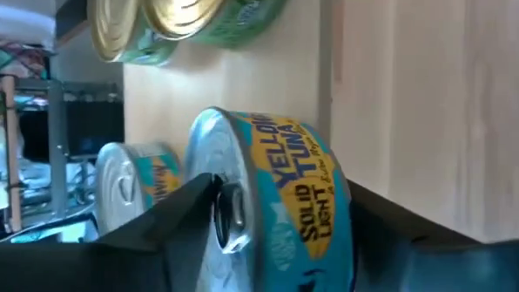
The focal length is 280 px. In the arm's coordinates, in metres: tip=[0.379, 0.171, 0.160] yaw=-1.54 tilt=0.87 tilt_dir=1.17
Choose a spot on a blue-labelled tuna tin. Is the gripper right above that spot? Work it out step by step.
Blue-labelled tuna tin: pixel (266, 187)
Spot straight below the gripper: (413, 157)
Gap right in the picture: about 0.024 m (as if seen from straight overhead; perspective puts the point's pixel left of the landing spot)
Gap up in the picture: about 0.006 m (as if seen from straight overhead; perspective puts the point's pixel below the landing spot)
Picture right, in the arm's axes = (cos(yaw), sin(yaw)) = (cos(-1.54), sin(-1.54)) = (0.031, -1.000)
Picture up, in the arm's axes = (-sin(yaw), cos(yaw)) = (1.000, 0.031)
Move = gap right * picture right + gap up * picture up = 0.024 * (0.031, -1.000) + 0.006 * (1.000, 0.031) = (0.007, -0.024) m
Target = tip + move = (0.379, 0.171) + (0.007, -0.024) = (0.386, 0.147) m
Length of the move = sqrt(0.007^2 + (-0.024)^2) = 0.025 m
Lined up (within 0.02 m)? 0.025 >= 0.02, so no
